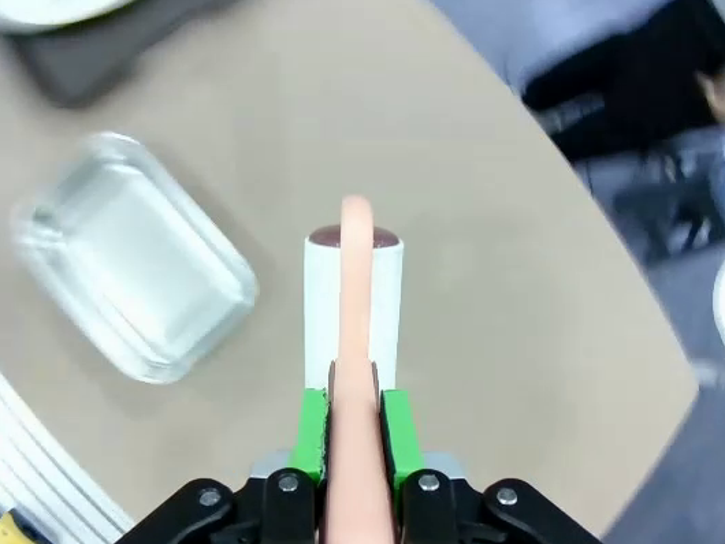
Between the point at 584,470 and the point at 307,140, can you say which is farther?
the point at 584,470

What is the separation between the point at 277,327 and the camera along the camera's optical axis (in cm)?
43.4

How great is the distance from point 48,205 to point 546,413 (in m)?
0.52

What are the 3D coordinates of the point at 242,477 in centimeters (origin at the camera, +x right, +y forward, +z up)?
(-10.9, 41.3, -18.5)

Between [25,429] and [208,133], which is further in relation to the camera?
[25,429]

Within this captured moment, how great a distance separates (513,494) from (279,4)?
0.51m

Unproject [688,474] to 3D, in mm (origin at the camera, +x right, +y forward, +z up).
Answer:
(1287, 1537, -779)

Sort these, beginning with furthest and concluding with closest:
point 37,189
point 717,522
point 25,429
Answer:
1. point 717,522
2. point 25,429
3. point 37,189

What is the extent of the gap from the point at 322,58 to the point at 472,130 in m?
0.17

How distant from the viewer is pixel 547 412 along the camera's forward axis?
0.50 metres

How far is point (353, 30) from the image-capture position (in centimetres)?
47.9

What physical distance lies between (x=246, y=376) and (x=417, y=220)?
0.711 ft

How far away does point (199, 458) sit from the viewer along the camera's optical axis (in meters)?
0.41

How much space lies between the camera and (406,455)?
11.4 centimetres

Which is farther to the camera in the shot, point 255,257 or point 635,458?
point 635,458

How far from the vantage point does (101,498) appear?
1.662ft

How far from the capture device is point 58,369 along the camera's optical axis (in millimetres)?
380

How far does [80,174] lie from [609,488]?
2.135ft

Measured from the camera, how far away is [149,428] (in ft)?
1.30

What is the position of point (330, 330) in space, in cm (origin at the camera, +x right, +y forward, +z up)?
(-1.3, 19.5, -2.3)

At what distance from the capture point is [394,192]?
47.3 centimetres

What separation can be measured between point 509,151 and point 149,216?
0.37 m

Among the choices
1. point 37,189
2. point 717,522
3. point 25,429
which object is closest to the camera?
point 37,189
